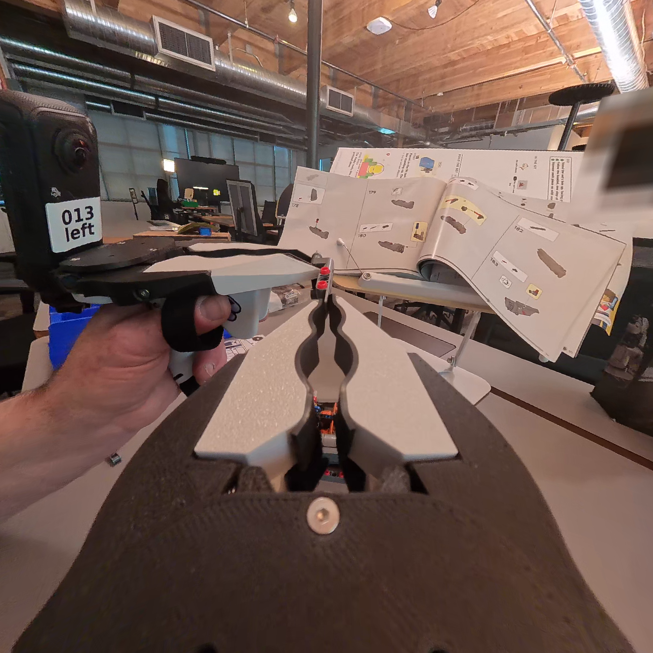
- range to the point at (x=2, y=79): 120.1in
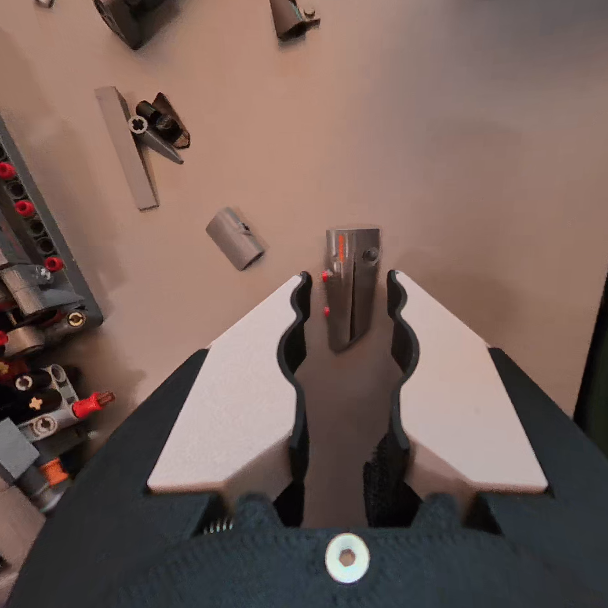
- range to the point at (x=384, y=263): 6.5in
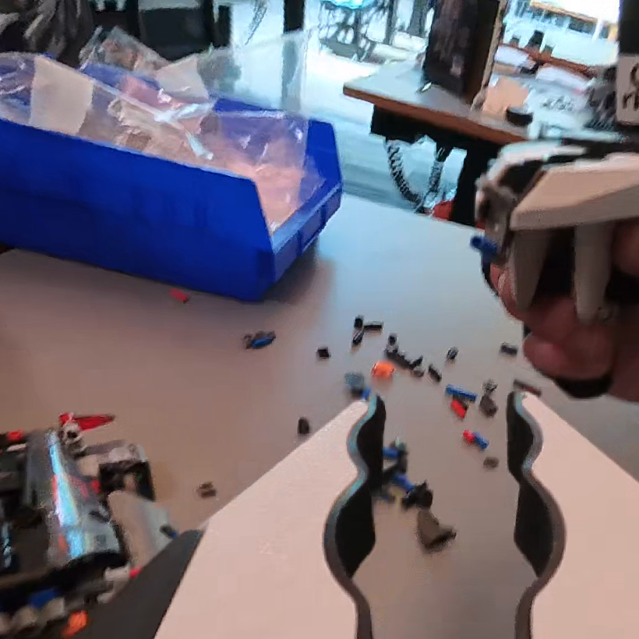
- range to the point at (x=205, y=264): 21.4in
